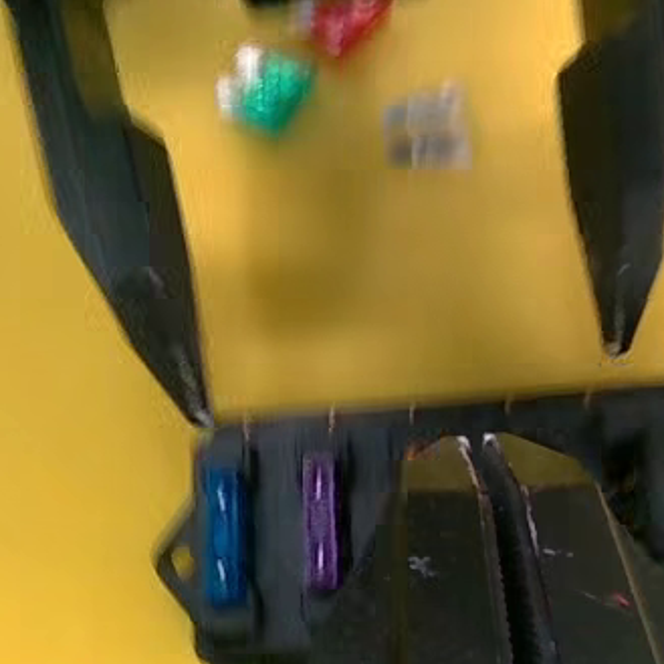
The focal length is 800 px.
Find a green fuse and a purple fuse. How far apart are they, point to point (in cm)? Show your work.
Green fuse: pixel (271, 83), depth ≈ 17.1 cm
Purple fuse: pixel (319, 465), depth ≈ 13.0 cm
Offset across the image ≈ 8.0 cm
Depth offset = 17.1 - 13.0 = 4.1 cm
Straight-line distance = sqrt(offset across the image^2 + depth offset^2) = sqrt(8.0^2 + 4.1^2) = 9.0 cm
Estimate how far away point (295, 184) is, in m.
0.170
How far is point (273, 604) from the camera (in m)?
0.126
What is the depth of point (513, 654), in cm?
6.5
